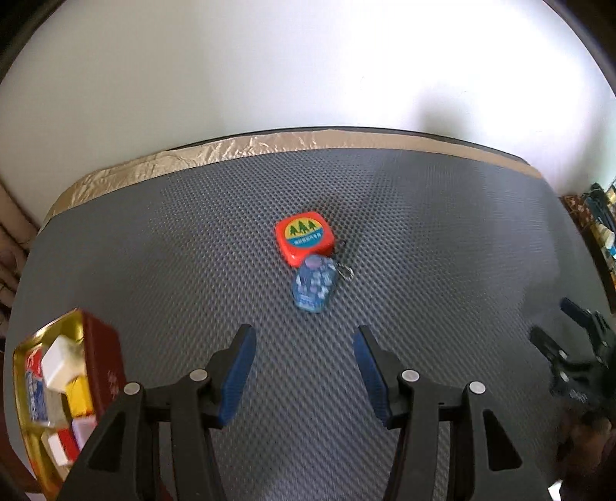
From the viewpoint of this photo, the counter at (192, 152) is 0.33 meters away.
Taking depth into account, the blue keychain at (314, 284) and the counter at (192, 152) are 0.31 meters apart.
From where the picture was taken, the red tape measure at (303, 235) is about 0.20 meters away.
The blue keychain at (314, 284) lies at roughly 0.18 meters from the camera.
